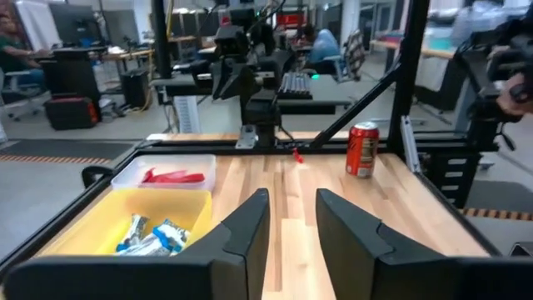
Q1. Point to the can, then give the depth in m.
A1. x=362, y=150, 0.595 m

